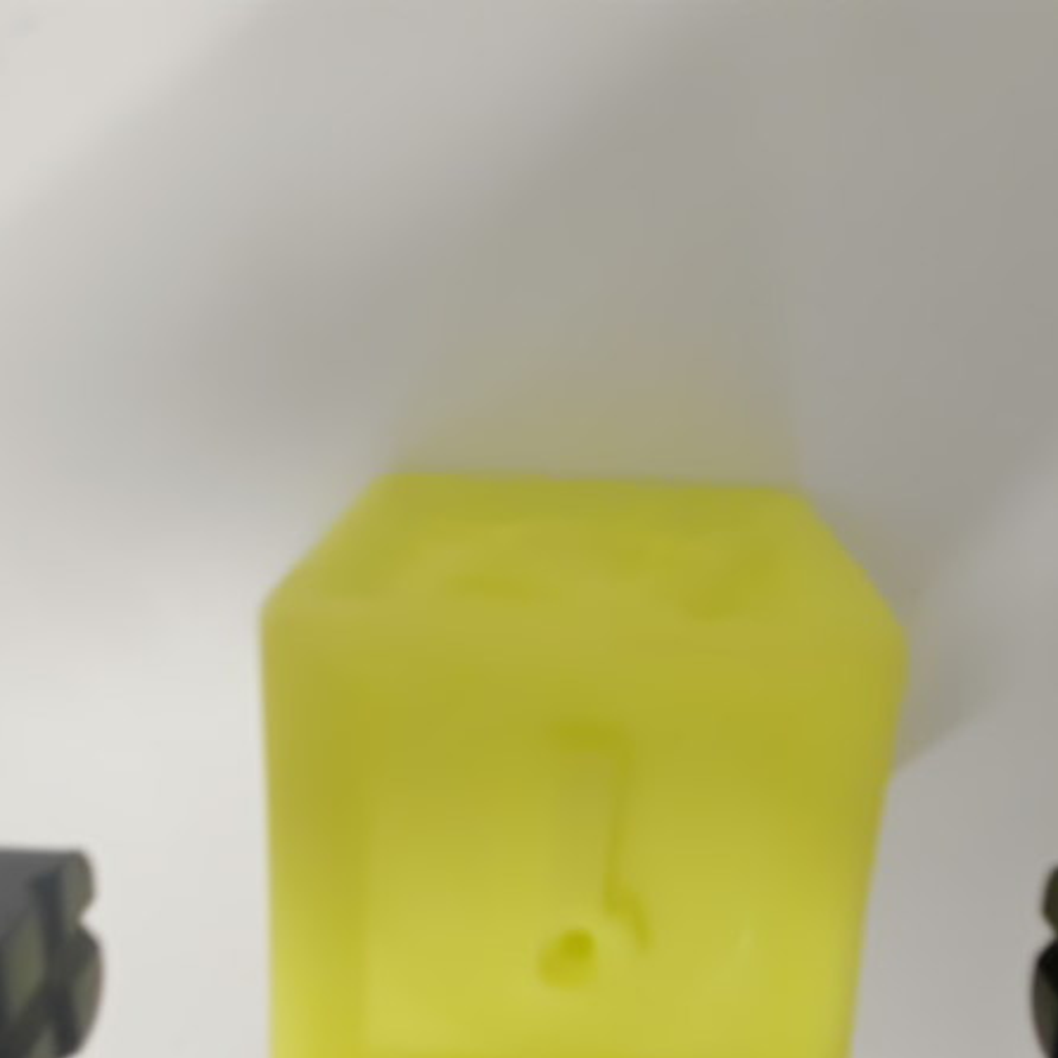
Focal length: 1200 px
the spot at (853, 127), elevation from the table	0.000 m
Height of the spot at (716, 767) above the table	0.054 m
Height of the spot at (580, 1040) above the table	0.054 m
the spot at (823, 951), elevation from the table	0.054 m
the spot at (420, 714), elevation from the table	0.054 m
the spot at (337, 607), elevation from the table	0.052 m
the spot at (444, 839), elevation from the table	0.053 m
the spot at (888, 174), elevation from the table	0.000 m
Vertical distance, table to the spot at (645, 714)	0.053 m
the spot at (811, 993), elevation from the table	0.054 m
